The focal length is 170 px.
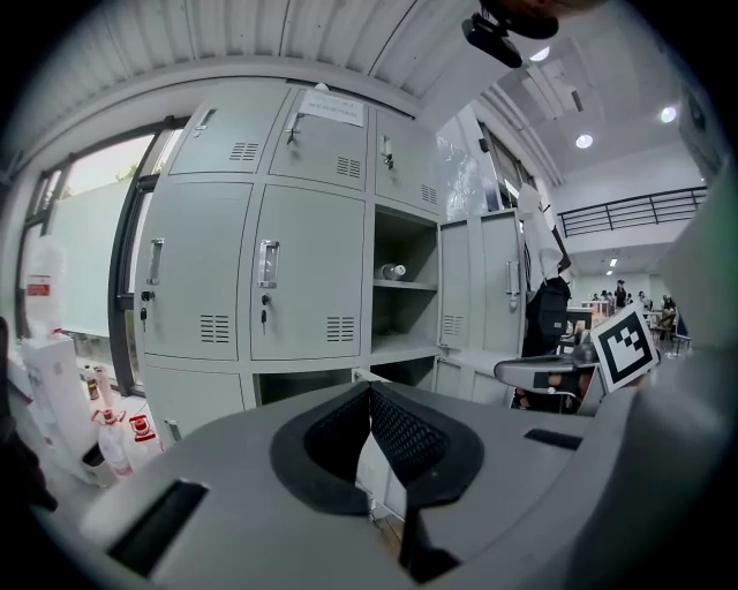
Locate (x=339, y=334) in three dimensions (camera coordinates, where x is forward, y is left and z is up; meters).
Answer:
(0.417, 0.070, -0.094)

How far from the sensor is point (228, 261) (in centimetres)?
31.9

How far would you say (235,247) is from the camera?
1.065 ft

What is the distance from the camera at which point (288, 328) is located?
371 mm

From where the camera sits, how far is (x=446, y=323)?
1.777 feet

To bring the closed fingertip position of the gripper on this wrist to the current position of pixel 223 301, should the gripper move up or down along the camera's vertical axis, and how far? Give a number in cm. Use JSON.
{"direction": "up", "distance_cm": 4.3}

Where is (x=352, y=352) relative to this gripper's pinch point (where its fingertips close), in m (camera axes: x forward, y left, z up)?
(0.319, 0.048, -0.088)

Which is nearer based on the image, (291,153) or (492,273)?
(291,153)

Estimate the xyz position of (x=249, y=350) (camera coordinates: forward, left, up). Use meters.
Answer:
(0.335, 0.264, -0.121)

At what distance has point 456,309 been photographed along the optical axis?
0.52 metres

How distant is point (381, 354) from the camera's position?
46.0cm

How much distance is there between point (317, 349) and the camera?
15.57 inches

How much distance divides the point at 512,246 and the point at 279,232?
612 mm

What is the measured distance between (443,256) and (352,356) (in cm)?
43.5

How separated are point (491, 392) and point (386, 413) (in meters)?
0.48

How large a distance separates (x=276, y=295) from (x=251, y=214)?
0.20 meters

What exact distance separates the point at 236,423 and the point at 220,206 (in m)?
0.46

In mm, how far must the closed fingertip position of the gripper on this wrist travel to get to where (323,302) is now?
317

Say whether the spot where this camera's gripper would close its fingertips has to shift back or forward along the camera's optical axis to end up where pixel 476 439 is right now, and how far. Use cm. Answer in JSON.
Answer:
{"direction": "back", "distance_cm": 6.4}

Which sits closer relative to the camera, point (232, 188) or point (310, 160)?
point (232, 188)

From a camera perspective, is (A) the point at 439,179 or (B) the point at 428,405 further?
(A) the point at 439,179

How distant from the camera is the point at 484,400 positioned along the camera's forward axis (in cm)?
39.3

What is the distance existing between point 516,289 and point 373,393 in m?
0.50

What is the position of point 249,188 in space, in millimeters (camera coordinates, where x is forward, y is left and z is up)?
(330, 285, 261)

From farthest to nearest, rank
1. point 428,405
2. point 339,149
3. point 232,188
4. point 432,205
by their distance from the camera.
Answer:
point 432,205
point 339,149
point 232,188
point 428,405

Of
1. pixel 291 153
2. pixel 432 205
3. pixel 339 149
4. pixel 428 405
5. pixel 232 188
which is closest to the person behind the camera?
pixel 428 405

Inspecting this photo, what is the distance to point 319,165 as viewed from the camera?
39.7cm
